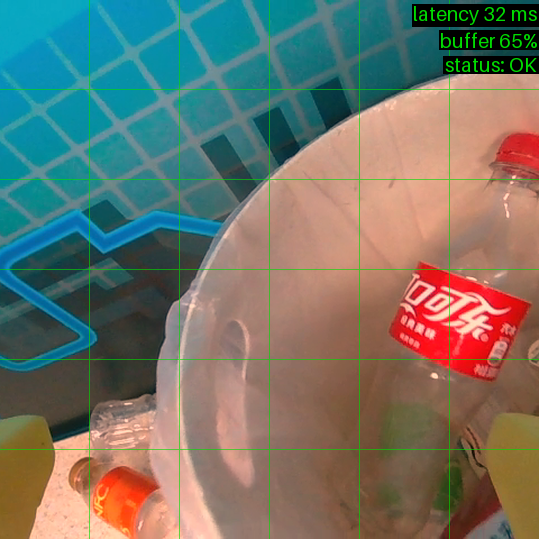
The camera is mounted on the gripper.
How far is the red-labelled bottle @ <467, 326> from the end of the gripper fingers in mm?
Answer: Close to 160 mm.
